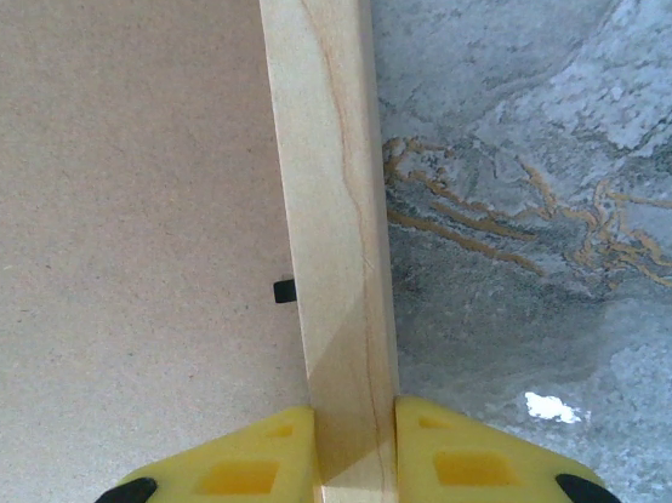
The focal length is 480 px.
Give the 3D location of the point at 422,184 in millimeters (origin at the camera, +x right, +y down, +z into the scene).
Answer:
(16, -12, 88)

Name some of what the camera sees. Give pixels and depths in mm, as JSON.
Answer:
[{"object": "board", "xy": [117, 198], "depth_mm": 104}]

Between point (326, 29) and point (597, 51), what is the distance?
0.045 meters

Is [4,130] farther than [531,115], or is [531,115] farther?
[4,130]

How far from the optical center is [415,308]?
0.095m

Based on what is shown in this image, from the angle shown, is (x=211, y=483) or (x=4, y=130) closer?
(x=211, y=483)

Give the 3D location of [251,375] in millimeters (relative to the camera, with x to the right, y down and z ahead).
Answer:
(-19, 28, 109)

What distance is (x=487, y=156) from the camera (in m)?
0.084

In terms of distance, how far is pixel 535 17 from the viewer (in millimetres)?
76

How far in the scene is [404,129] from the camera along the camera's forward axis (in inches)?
3.38

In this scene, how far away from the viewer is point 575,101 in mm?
78

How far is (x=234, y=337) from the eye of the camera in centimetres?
10.8

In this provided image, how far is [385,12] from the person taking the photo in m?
0.081

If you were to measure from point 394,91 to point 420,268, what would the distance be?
3.4cm

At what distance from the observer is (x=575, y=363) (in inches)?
3.56

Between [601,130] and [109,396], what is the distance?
0.405ft

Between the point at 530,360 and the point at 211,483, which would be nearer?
the point at 211,483

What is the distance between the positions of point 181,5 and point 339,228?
53 millimetres
